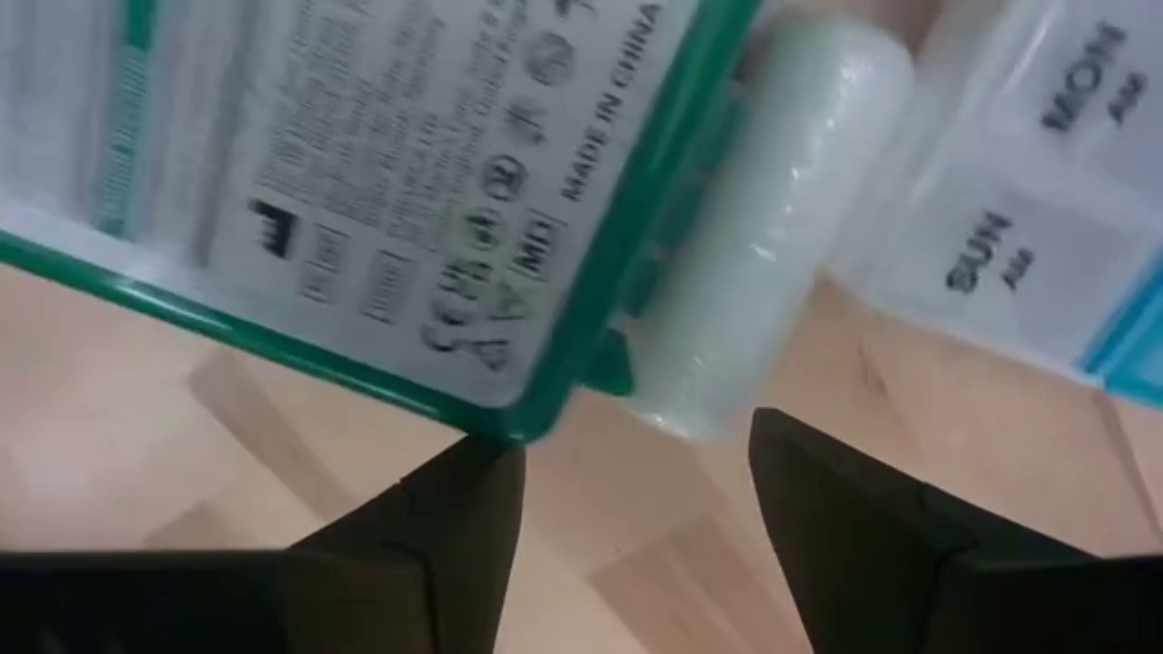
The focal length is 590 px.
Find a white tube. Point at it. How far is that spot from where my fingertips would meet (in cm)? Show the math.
Where the fingertips would meet: pixel (639, 432), depth ≈ 10.9 cm
White tube: pixel (773, 237), depth ≈ 9.4 cm
Forward = object depth − fingertip depth = 9.4 − 10.9 = -1.5 cm
Right of the fingertips ≈ 2.0 cm
Down from the fingertips ≈ -3.4 cm
Total distance = √(forward² + right² + down²) = √((-1.5)² + 2.0² + (-3.4)²) = 4.2 cm
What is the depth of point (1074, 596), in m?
0.044
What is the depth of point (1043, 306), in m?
0.100
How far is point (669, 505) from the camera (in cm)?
15.4
